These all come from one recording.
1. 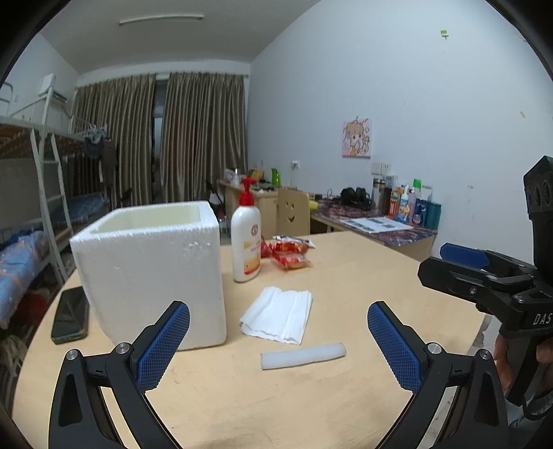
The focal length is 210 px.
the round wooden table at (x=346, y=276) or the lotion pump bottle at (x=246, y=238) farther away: round wooden table
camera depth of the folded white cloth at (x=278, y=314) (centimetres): 31.7
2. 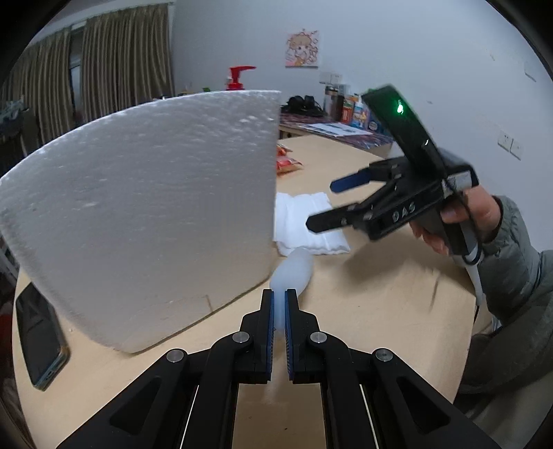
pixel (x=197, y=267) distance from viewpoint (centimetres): 13.1
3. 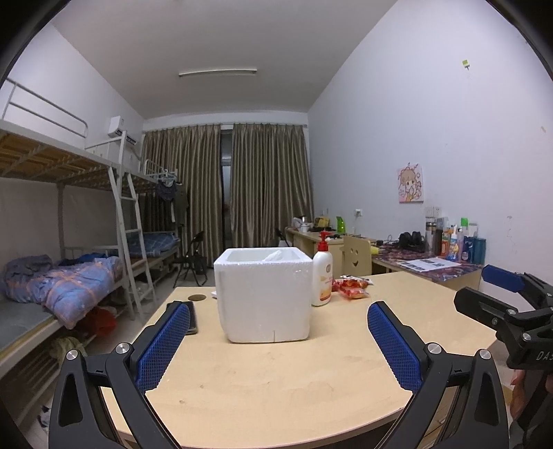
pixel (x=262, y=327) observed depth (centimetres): 37.1
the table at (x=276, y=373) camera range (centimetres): 28.9
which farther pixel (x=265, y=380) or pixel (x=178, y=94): pixel (x=178, y=94)
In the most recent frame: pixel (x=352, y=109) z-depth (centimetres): 215.5
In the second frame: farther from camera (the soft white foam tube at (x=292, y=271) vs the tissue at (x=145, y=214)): soft white foam tube
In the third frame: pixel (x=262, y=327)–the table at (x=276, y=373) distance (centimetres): 9.9
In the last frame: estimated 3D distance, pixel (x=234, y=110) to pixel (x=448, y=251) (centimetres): 415.8
